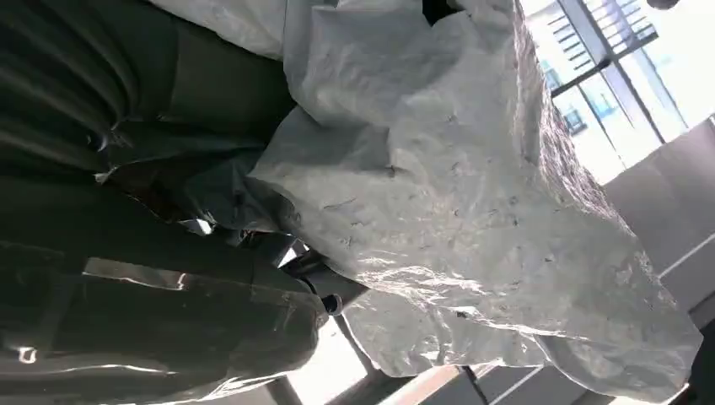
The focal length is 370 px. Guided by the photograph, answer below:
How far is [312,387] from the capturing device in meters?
2.500

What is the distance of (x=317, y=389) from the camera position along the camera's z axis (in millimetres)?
2499

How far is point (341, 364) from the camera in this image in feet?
8.317

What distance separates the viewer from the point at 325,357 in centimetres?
254.4

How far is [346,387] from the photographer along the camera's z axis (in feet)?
8.186

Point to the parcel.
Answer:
(472, 193)
